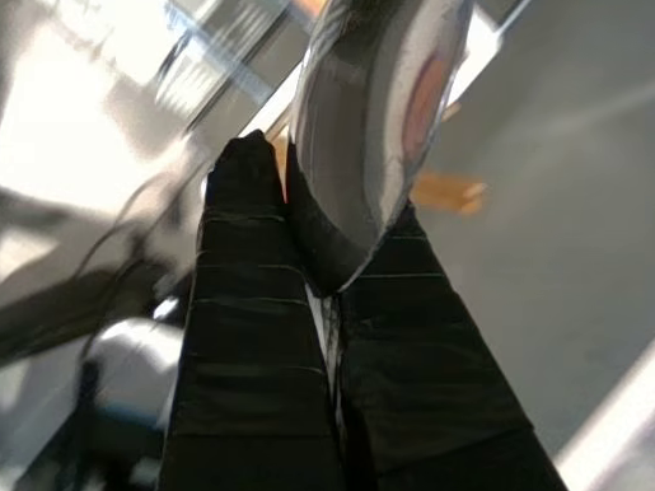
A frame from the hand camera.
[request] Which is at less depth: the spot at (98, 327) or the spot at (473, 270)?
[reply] spot at (473, 270)
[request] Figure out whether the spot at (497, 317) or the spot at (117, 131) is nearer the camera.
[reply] spot at (497, 317)
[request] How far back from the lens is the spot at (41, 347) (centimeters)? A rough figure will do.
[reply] 80
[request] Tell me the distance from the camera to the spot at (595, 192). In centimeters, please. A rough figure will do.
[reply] 35
